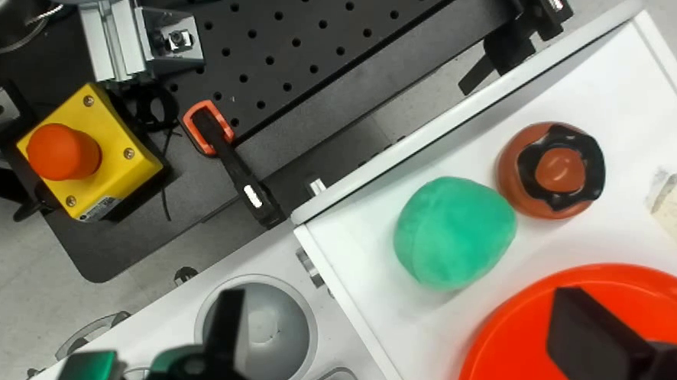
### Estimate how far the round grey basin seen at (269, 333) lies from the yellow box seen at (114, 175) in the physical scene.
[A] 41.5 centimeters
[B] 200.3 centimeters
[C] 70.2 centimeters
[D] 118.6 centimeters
A

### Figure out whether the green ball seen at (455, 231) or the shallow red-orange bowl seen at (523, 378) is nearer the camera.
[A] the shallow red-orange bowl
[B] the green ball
B

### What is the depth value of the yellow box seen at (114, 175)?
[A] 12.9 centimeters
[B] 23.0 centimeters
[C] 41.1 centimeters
C

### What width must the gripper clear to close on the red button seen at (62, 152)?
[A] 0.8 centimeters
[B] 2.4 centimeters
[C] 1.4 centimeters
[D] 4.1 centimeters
D

